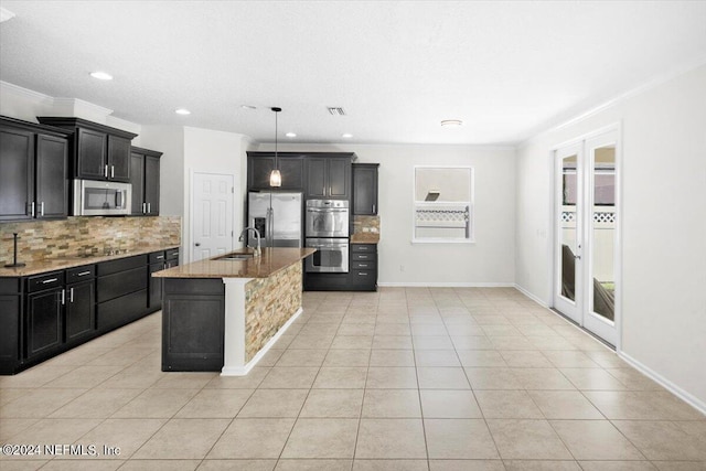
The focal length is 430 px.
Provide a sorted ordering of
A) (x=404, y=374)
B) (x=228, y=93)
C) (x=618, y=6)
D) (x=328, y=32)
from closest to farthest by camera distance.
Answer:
(x=618, y=6) < (x=328, y=32) < (x=404, y=374) < (x=228, y=93)

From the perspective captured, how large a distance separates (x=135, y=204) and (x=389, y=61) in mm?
3903

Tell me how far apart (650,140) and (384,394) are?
3.09m

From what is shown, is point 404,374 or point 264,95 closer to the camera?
point 404,374

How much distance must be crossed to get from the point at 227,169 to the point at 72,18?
3.92 m

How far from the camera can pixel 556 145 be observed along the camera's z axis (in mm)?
5750

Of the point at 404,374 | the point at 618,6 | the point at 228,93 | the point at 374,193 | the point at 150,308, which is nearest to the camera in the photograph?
the point at 618,6

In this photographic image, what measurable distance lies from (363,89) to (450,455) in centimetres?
328

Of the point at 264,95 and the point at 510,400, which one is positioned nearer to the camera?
the point at 510,400

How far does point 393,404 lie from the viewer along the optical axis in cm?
302

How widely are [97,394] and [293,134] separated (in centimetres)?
453

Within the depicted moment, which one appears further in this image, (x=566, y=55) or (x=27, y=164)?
(x=27, y=164)

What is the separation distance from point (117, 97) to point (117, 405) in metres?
3.27

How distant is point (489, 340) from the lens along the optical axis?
4562mm

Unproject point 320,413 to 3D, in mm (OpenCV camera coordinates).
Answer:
(-220, 1199, 2887)

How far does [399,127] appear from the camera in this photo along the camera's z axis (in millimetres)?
6059

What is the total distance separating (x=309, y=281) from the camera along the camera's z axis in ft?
23.6

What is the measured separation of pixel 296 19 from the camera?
9.00 ft

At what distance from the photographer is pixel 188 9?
8.68ft

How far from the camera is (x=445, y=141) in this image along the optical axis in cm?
723

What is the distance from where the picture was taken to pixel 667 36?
2836mm

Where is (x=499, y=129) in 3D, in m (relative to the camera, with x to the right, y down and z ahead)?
(2.08, -1.51, 6.09)

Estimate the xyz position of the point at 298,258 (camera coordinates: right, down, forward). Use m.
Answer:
(-0.56, 0.24, 4.42)
